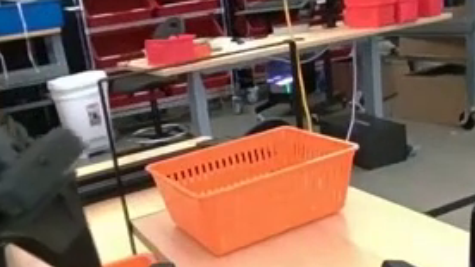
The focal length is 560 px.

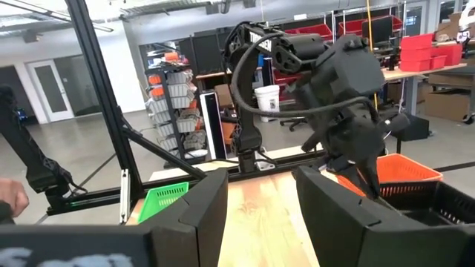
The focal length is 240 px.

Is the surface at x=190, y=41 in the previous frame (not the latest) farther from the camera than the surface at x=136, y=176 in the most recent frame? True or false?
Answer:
true
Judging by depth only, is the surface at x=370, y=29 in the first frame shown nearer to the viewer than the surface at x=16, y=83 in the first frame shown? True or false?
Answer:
true
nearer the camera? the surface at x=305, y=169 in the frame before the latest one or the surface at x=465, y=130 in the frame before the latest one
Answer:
surface at x=305, y=169 in the frame before the latest one
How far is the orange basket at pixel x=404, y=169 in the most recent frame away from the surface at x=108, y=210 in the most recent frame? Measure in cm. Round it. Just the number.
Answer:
81
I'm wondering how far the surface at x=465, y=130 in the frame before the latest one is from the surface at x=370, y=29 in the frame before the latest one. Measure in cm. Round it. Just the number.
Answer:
110
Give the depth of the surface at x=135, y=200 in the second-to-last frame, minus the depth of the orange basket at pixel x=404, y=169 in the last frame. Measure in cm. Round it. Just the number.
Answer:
20
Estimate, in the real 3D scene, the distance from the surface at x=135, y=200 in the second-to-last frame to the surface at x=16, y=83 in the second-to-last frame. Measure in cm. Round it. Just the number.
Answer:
349
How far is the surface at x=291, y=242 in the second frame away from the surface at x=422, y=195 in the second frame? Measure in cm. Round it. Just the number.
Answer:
25
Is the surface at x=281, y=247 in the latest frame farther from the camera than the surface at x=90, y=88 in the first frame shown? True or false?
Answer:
false
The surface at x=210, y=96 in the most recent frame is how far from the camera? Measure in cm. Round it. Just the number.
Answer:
247
